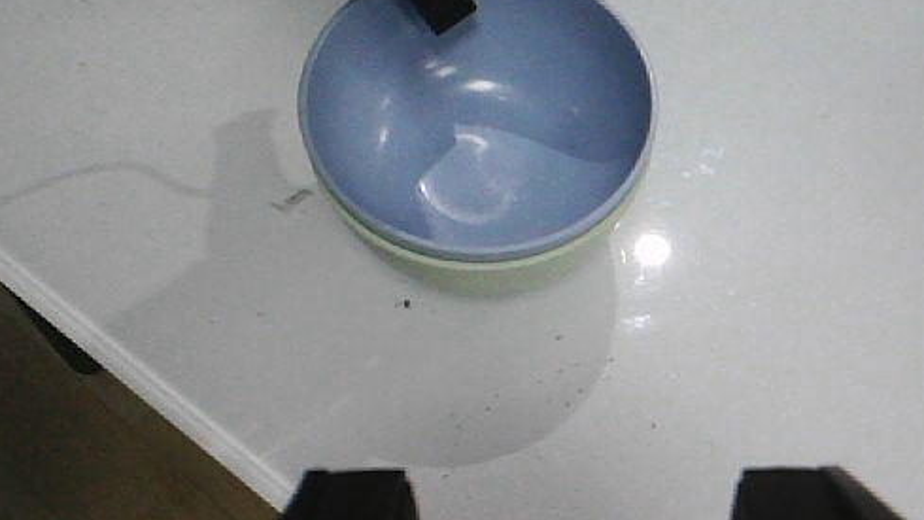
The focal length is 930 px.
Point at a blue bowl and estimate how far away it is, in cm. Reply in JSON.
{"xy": [486, 140], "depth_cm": 40.8}
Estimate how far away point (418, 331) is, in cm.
38.2
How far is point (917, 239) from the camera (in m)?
0.415
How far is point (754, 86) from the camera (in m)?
0.457
